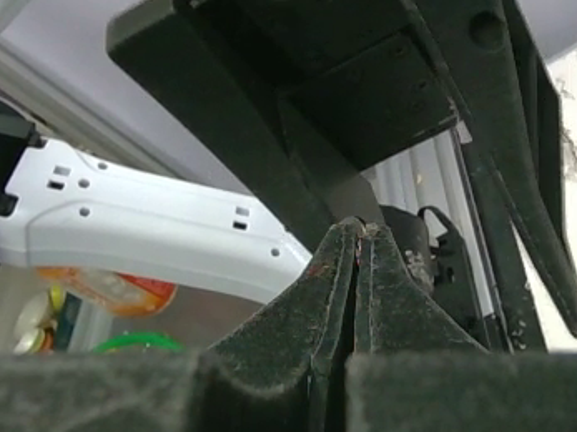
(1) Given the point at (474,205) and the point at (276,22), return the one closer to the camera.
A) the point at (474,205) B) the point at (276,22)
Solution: B)
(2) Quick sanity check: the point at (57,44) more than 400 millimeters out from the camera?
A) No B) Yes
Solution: B)
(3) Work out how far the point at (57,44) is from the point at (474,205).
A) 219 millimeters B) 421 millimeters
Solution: B)
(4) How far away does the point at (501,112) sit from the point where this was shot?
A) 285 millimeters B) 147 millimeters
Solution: B)
